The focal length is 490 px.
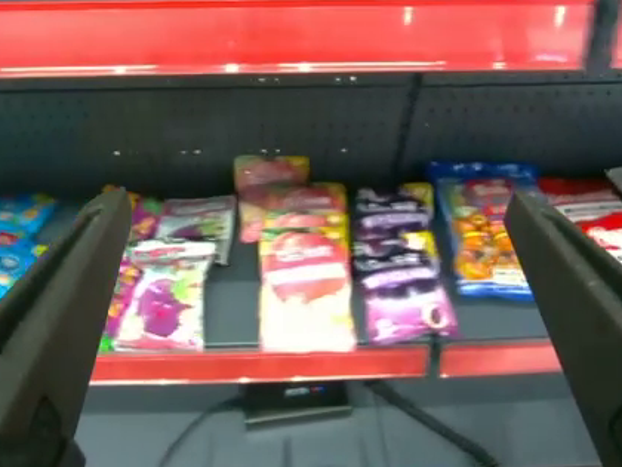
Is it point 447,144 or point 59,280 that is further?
point 447,144

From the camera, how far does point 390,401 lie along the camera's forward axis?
955 mm

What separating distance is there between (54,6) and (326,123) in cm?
47.1

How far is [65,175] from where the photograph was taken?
0.733 metres

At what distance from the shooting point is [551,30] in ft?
0.953

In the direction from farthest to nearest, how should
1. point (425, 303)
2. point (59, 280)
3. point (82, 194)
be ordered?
point (82, 194) → point (425, 303) → point (59, 280)

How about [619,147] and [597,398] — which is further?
[619,147]

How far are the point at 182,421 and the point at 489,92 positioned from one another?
756 mm

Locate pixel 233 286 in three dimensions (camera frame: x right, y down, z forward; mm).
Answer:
(-102, 72, 642)

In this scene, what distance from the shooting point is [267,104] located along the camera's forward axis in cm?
67.4

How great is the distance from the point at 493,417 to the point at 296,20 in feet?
2.944

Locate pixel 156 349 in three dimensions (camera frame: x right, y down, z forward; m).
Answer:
(-0.182, 0.137, 0.571)

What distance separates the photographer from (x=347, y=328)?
602 millimetres

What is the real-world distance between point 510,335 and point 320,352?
0.232 metres

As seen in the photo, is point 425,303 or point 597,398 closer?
point 597,398

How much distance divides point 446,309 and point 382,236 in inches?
5.23

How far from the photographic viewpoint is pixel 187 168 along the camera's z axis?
74.3cm

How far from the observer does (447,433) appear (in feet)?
3.033

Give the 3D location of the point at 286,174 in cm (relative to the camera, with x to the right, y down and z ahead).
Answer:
(-3.7, -8.9, 75.4)

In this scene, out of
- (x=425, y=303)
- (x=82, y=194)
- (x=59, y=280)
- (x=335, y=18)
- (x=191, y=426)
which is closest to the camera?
(x=59, y=280)

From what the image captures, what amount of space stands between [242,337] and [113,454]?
0.457 m

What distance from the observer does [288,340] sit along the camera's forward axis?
591mm

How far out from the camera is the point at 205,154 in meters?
0.729
